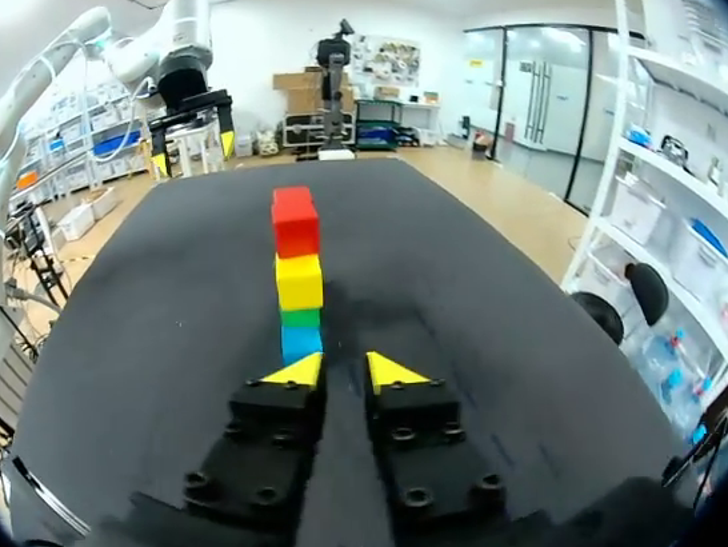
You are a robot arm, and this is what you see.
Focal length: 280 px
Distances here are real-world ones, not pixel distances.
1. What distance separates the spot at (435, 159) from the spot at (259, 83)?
2.78 m
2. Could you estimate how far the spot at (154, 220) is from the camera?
0.41 m
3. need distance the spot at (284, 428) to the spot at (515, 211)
2.79 m
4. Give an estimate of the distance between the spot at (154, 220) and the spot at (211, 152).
2.46 m
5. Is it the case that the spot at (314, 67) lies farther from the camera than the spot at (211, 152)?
yes
